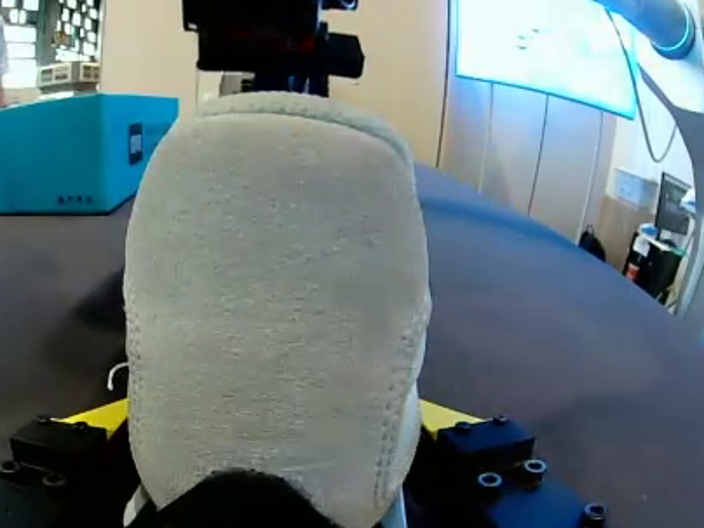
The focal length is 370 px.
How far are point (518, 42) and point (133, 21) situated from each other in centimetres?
249.4

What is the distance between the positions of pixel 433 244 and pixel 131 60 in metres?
2.660

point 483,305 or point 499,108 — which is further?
point 499,108

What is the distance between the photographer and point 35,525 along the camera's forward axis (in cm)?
3.5

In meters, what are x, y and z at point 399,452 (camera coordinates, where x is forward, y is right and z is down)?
(0.078, 0.013, 0.043)

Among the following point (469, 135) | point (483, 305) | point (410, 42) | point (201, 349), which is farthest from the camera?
point (469, 135)

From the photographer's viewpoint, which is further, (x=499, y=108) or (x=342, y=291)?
(x=499, y=108)

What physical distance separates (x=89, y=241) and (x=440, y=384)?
31.5 centimetres

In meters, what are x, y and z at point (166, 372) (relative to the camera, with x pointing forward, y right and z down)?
(0.068, -0.038, 0.023)

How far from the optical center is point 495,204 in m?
0.649

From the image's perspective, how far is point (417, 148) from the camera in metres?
2.191

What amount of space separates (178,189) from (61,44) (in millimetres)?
6534

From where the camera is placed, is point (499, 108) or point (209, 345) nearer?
point (209, 345)

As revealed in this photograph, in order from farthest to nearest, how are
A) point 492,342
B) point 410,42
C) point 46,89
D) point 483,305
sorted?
1. point 46,89
2. point 410,42
3. point 483,305
4. point 492,342

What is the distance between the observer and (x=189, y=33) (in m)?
1.945

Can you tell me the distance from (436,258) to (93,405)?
0.306 meters

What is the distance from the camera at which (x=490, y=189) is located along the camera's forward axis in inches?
93.73

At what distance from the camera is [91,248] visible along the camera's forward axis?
265 mm

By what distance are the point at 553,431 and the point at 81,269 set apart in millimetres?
335

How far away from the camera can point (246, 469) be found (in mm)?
66

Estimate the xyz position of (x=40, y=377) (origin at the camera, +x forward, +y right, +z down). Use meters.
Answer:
(0.127, -0.149, 0.058)

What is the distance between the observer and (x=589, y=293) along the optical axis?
331 mm

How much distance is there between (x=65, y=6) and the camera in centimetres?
336.6
